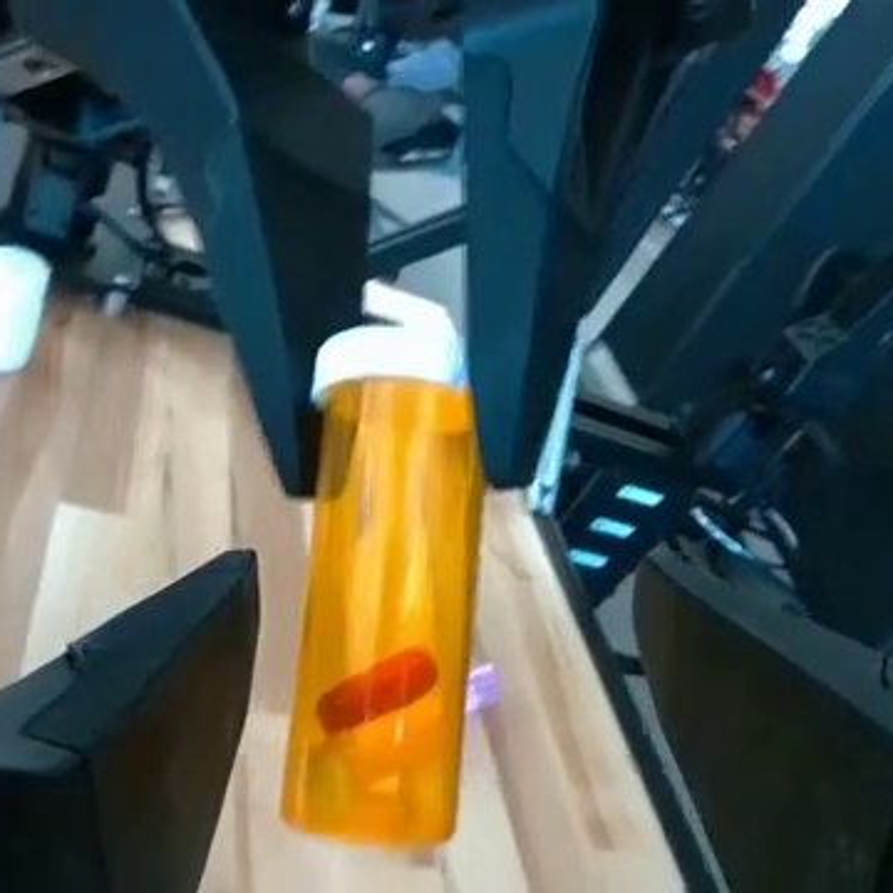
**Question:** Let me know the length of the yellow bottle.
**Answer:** approx. 6cm

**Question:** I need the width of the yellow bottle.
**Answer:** approx. 2cm

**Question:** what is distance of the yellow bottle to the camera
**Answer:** approx. 10cm

